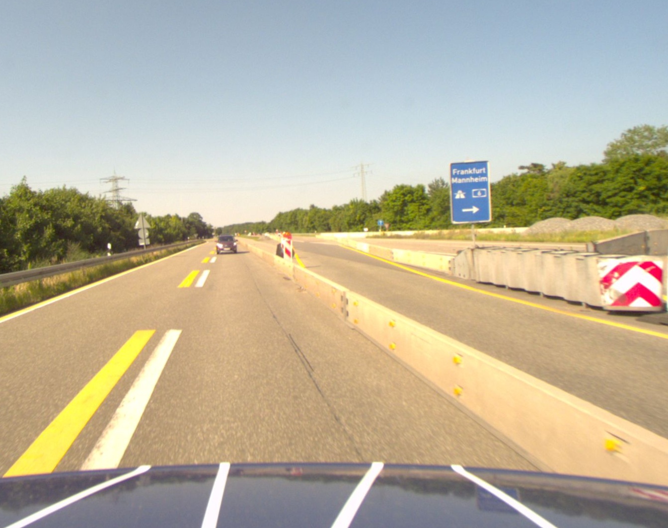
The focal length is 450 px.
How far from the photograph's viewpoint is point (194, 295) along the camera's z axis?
1162cm

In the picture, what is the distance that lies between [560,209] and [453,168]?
51414 millimetres

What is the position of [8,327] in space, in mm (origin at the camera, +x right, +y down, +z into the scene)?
(-6229, 1261, 7513)

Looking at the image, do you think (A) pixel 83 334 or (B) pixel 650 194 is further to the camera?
(B) pixel 650 194

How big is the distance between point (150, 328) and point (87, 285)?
27.1ft

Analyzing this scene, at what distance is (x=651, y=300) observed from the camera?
26.4 feet

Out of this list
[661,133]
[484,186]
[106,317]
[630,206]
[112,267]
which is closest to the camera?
[106,317]

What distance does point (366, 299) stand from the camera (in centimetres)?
1101

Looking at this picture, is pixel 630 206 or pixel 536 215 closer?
pixel 630 206

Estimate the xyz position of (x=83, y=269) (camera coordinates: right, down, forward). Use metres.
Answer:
(-9.09, 0.28, 14.74)

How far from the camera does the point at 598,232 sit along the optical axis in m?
34.3

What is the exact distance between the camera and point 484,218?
54.0 feet

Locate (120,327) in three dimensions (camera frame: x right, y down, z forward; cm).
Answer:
(-398, 120, 776)

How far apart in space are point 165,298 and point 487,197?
1100 cm

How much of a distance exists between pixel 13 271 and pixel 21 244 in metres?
1.27

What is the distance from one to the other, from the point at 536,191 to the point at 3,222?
217 ft

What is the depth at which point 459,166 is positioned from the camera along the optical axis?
16126 mm

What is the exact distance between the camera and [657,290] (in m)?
8.06

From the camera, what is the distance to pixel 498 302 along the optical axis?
1064 cm

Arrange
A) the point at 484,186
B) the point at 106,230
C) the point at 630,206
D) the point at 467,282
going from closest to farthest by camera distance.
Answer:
the point at 467,282, the point at 484,186, the point at 106,230, the point at 630,206

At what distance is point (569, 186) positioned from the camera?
6168 centimetres

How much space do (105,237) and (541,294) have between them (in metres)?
28.4
